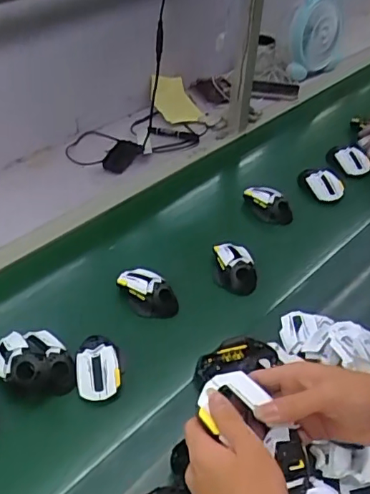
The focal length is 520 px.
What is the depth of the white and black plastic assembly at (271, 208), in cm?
108.0
